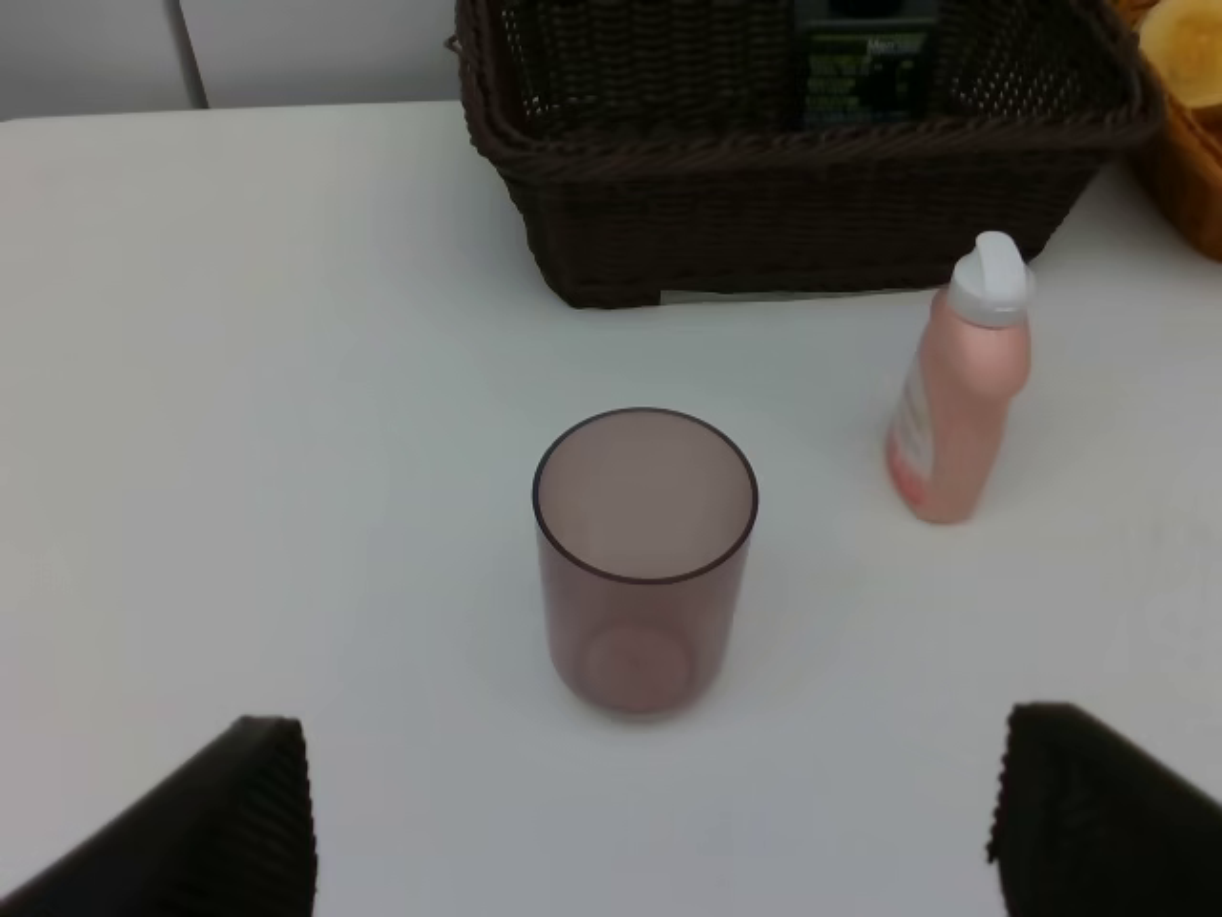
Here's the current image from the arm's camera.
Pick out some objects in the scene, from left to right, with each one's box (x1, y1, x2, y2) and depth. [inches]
- dark brown wicker basket: [458, 0, 1163, 308], 18.4 in
- translucent brown cup: [533, 409, 758, 714], 15.9 in
- black box: [794, 0, 938, 128], 20.4 in
- pink plastic bottle: [886, 233, 1033, 523], 16.3 in
- yellow fruit: [1140, 0, 1222, 117], 23.0 in

